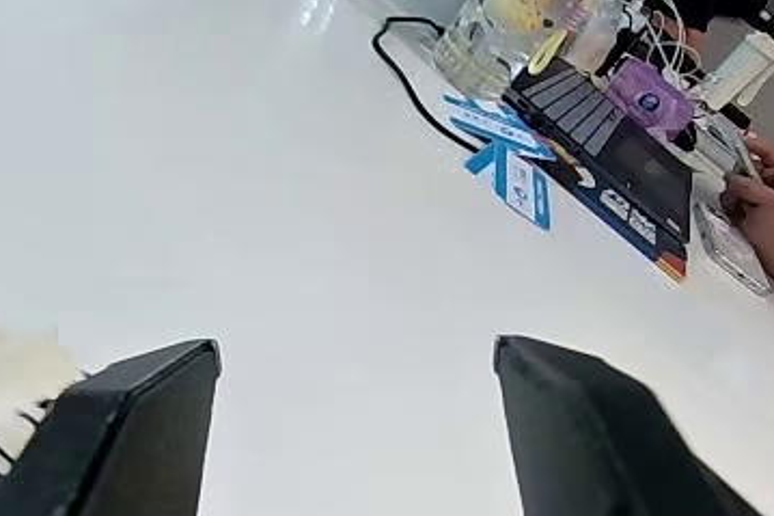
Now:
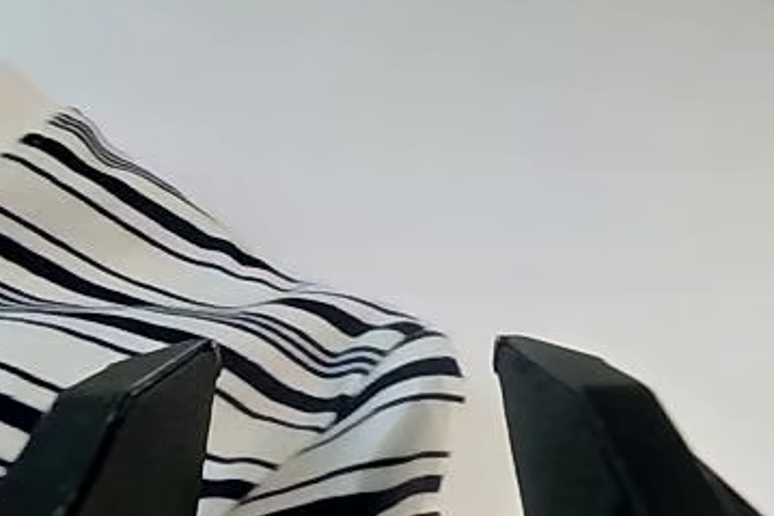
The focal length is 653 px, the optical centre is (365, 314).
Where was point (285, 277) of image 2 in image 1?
out of view
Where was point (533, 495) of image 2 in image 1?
on the gripper
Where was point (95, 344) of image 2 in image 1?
out of view
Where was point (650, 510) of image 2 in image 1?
on the gripper
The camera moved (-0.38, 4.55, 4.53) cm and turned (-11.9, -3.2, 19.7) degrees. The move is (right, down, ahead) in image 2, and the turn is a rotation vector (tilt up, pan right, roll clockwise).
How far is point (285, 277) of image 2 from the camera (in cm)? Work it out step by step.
Match in image 1: out of view, so can't triangulate
Depth by eye ≈ 14.3 cm
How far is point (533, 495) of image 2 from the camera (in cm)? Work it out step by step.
Match in image 1: it moves with the camera, so can't triangulate
Depth by eye ≈ 8.9 cm
